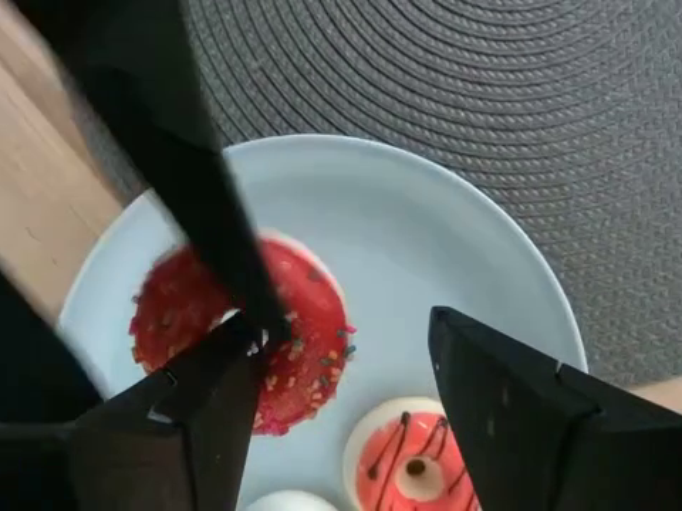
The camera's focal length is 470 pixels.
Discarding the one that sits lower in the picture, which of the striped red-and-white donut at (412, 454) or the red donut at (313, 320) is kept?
the red donut
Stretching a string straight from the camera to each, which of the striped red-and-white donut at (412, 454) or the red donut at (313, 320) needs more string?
the striped red-and-white donut
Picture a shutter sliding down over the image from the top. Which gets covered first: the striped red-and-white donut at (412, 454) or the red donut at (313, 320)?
the red donut
